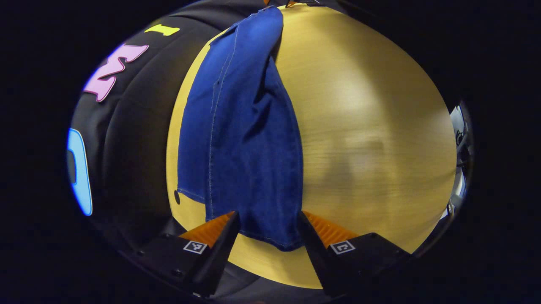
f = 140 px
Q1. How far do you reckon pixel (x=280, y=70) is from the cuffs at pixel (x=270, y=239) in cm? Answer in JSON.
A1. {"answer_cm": 27.2}

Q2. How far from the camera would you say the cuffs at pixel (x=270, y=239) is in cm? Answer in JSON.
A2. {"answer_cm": 14.8}

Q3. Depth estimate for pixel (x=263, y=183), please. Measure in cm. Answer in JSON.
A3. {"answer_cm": 16.3}

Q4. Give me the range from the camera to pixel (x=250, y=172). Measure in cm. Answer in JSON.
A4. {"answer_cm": 17.3}

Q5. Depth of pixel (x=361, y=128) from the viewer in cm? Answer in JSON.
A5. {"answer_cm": 11.2}

